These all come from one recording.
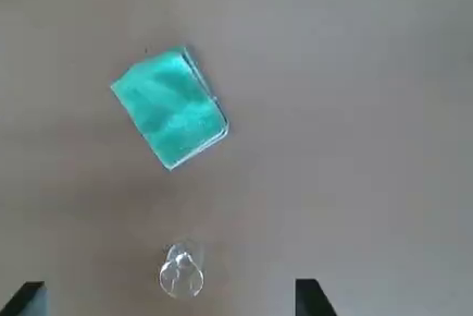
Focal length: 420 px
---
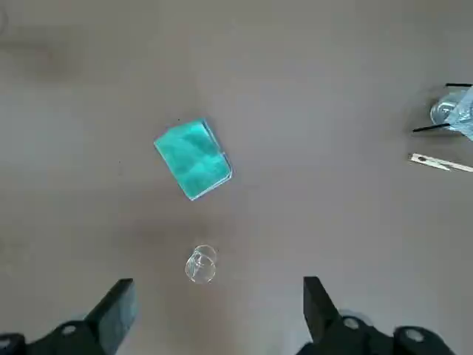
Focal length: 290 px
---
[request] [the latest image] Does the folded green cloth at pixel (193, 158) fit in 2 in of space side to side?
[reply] No.
